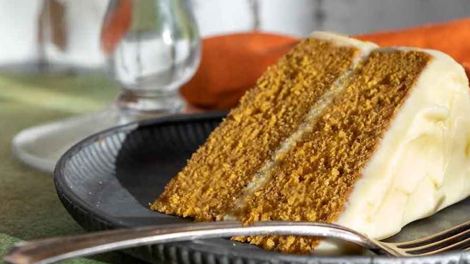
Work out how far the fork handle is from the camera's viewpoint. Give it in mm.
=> 505 mm.
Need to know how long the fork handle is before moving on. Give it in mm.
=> 122 mm.
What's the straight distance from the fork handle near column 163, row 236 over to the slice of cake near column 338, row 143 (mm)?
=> 97 mm.
